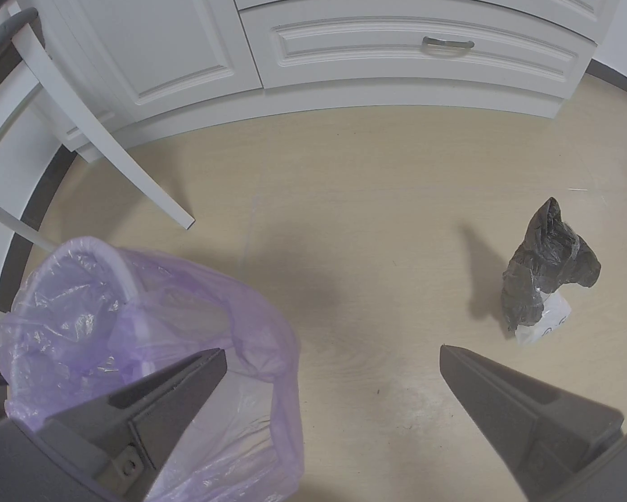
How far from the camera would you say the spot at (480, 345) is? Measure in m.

Roughly 0.271 m.

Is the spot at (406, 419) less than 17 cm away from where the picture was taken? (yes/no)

No

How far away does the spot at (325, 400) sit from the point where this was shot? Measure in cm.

Roughly 28.5 cm.

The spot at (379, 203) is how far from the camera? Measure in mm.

I'd say 386 mm.

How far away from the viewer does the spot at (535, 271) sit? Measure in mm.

I'd say 193 mm.

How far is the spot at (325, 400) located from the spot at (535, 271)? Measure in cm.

I get 30.3 cm.

